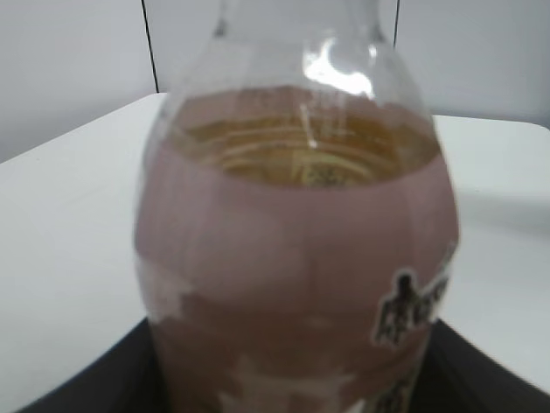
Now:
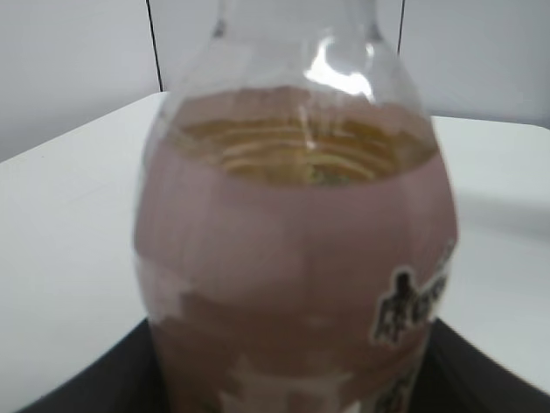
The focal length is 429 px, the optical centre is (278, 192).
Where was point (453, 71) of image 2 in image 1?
[451, 70]
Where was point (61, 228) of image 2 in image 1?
[59, 230]
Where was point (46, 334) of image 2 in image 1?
[45, 336]
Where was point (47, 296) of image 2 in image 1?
[46, 297]
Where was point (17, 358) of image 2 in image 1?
[16, 360]
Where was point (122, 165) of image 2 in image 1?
[120, 166]
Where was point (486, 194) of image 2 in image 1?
[485, 192]
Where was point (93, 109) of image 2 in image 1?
[91, 110]
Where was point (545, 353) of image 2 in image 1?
[547, 351]
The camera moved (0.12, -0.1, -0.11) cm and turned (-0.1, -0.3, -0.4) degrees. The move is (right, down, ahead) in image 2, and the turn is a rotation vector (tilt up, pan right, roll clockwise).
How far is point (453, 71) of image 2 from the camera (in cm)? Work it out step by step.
In image 1: (451, 70)
Lens distortion: small
With the camera's turn undone = (451, 70) rotated by (0.1, 0.3, 0.4) degrees = (455, 70)
Shift in x = 455 - 453 = 2 px, too small to triangulate
Depth: about 48.8 cm
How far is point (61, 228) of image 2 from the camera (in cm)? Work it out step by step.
In image 1: (59, 230)
Lens distortion: small
With the camera's turn undone = (59, 230) rotated by (0.1, 0.3, 0.4) degrees = (62, 228)
Shift in x = 62 - 61 = 1 px, too small to triangulate
Depth: about 30.3 cm
